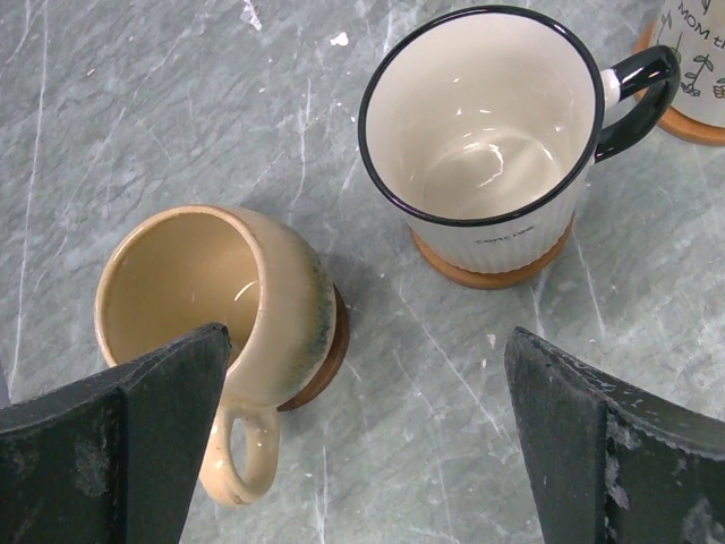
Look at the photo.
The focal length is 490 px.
For the fingertips to be even with the tan mug near 210,265, the arm must advance 3.4 in.
Measured at the fingertips, my distance to the brown coaster near 687,129 is 8.4 in.
To line up with the tan mug near 210,265, the gripper must shift left.
